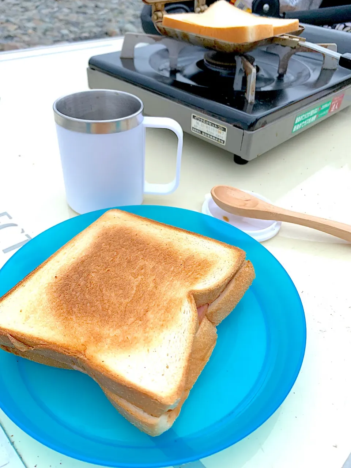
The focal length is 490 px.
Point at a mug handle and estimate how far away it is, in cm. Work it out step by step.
Pixel: (179, 135)
Edges: (164, 193), (166, 117)
Size in the image = sqrt((166 - 164)^2 + (193 - 117)^2) = 76 px
Real size ≈ 7.3 cm
Depth = focal length * real size / size in the image = 490 * 7.3 / 76 = 47.1 cm
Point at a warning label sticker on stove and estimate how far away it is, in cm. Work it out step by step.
Pixel: (317, 113)
Edges: (292, 127), (343, 98)
Size in the image = sqrt((343 - 292)^2 + (127 - 98)^2) = 59 px
Real size ≈ 7.0 cm
Depth = focal length * real size / size in the image = 490 * 7.0 / 59 = 58.1 cm
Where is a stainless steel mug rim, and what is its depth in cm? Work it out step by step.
Pixel: (100, 123)
Edges: (54, 117), (142, 115)
Size in the image = sqrt((142 - 54)^2 + (117 - 115)^2) = 88 px
Real size ≈ 7.8 cm
Depth = focal length * real size / size in the image = 490 * 7.8 / 88 = 43.4 cm
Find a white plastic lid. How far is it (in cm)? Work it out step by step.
Pixel: (241, 222)
Edges: (203, 204), (277, 232)
Size in the image = sqrt((277 - 203)^2 + (232 - 204)^2) = 79 px
Real size ≈ 8.0 cm
Depth = focal length * real size / size in the image = 490 * 8.0 / 79 = 49.6 cm
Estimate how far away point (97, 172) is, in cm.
45.6
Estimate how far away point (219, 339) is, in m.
0.388
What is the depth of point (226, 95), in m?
0.549
